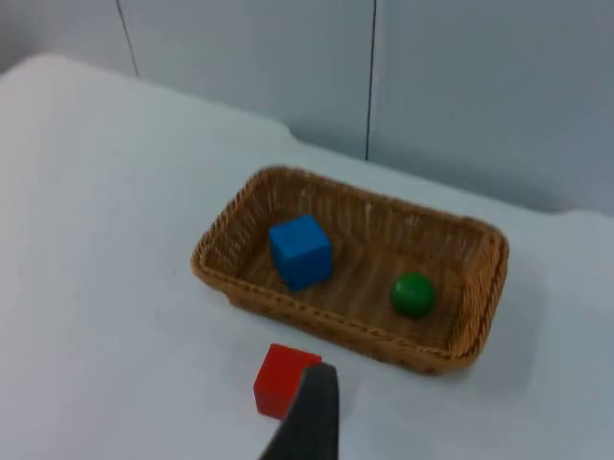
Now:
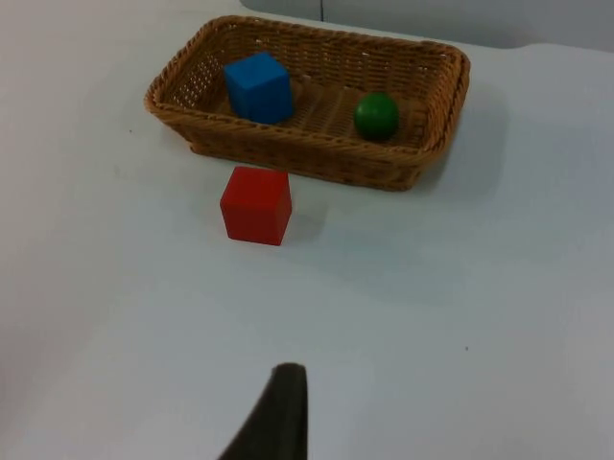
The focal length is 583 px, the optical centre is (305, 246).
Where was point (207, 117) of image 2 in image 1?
[249, 288]
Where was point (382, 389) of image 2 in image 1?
out of view
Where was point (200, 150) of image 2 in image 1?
[238, 305]
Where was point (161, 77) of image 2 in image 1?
[209, 234]
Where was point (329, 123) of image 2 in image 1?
[365, 288]
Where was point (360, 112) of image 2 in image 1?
[397, 290]
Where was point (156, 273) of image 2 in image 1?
[184, 446]
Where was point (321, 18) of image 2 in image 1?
[366, 155]
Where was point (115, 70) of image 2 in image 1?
[164, 198]
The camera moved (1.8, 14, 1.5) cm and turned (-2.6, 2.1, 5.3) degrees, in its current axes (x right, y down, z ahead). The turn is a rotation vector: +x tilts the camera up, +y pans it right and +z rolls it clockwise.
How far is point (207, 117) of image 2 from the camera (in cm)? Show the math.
Match in image 1: (249, 288)
Lens distortion: small
With the camera's turn undone = (249, 288) rotated by (2.6, -2.1, -5.3) degrees = (230, 268)
Shift in y = 268 − 117 = 151 px
Pixels from centre = 268 − 246 = 22 px
Depth = (focal length × move down − pixels from centre × move ahead) / shift = (583 × 14 − 22 × 1.5) / 151 = (8162 − 33) / 151 = 8129 / 151 = 53.8 cm
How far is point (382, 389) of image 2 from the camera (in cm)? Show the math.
Match in image 1: out of view, so can't triangulate
Depth ≈ 42.4 cm
